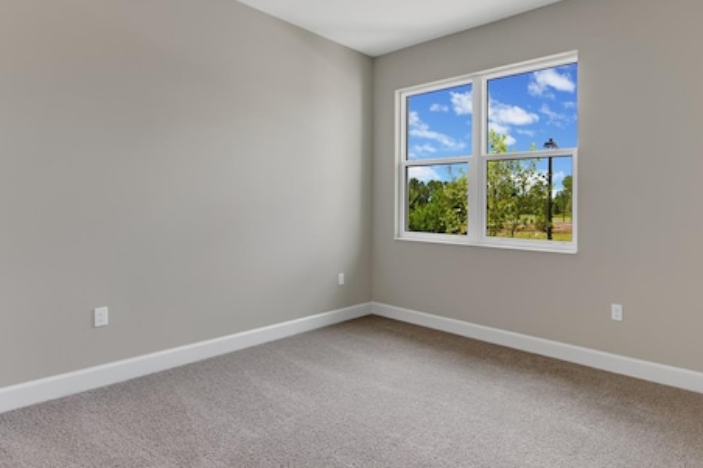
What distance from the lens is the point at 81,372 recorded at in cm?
287

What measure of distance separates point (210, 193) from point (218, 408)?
1512 mm

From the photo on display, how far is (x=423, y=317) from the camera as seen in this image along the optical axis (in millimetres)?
4100

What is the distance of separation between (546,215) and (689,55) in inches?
55.7

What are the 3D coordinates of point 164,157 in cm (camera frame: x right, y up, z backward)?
(-125, 53, -313)

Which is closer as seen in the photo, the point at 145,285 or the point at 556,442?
the point at 556,442

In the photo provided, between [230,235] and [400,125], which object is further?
[400,125]

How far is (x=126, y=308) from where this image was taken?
304 cm

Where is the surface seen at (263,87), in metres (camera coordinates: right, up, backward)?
(-0.70, 1.21, -3.61)

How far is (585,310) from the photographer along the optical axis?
2.98 m

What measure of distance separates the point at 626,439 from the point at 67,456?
8.42 feet

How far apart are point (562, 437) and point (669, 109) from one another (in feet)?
6.85

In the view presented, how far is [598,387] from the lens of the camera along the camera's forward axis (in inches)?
103

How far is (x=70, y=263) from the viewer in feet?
9.21

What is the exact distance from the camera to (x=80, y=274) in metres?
2.84

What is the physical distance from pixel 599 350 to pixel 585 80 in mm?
1933

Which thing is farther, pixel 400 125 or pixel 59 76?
pixel 400 125

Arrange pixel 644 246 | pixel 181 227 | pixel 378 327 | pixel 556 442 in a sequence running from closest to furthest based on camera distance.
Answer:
pixel 556 442
pixel 644 246
pixel 181 227
pixel 378 327

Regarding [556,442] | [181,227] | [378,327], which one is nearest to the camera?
[556,442]

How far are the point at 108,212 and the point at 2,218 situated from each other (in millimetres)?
488

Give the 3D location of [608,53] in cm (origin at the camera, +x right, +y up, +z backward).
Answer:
(180, 126, -275)

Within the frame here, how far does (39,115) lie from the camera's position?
2.65 metres

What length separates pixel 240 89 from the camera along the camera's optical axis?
3.47m
